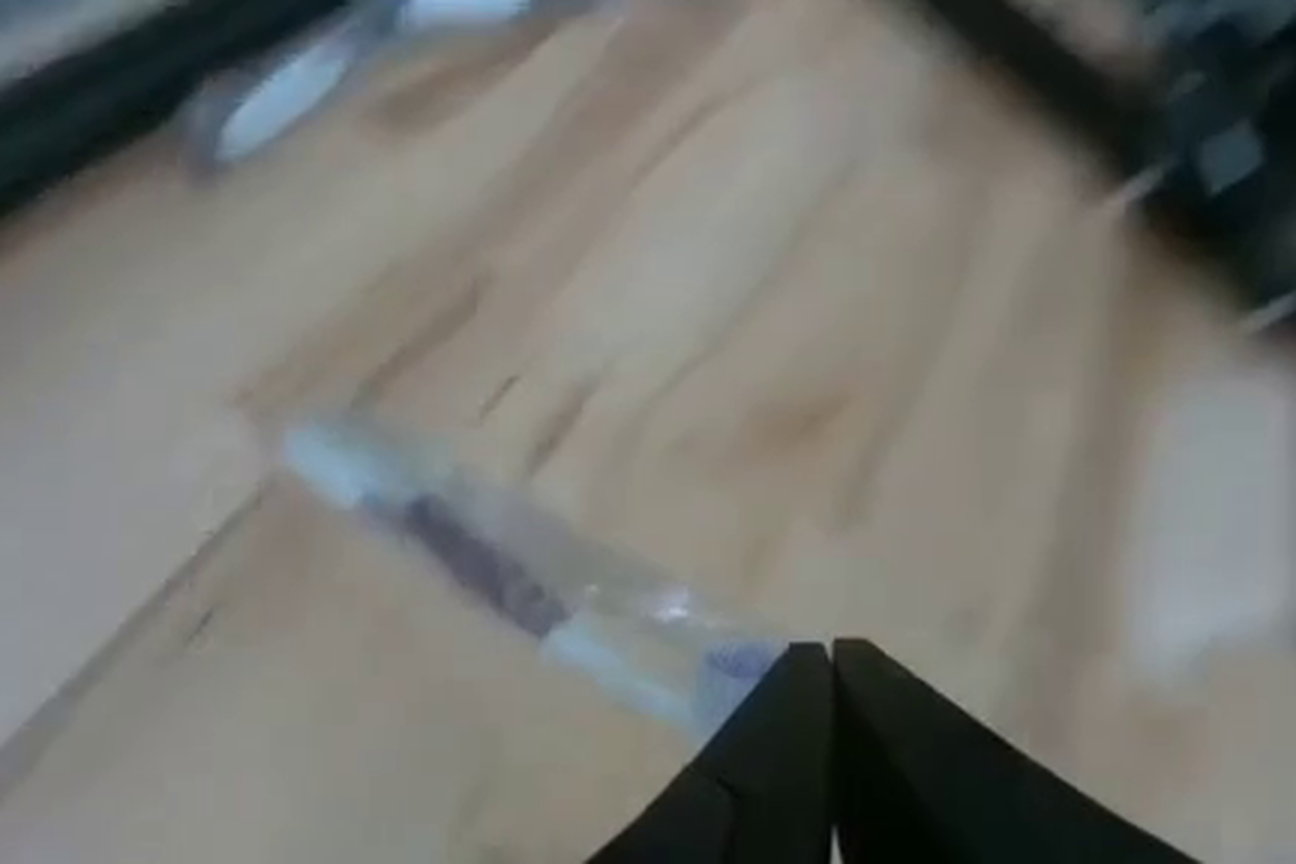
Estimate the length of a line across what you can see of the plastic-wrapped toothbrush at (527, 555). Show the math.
True span ~ 3.3 cm
Edges: (495, 613), (550, 516)
Span in pixels = sqrt((550 - 495)**2 + (613 - 516)**2) = 112 px
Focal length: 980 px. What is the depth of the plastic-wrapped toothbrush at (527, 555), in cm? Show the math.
Distance = focal length * true span / span in pixels = 980 * 3.3 / 112 = 28.9 cm
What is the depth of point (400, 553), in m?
0.262
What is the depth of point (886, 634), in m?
0.325
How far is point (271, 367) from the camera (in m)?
0.268
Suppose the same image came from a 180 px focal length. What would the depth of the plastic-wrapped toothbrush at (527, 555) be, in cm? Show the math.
Distance = focal length * true span / span in pixels = 180 * 3.3 / 112 = 5.3 cm
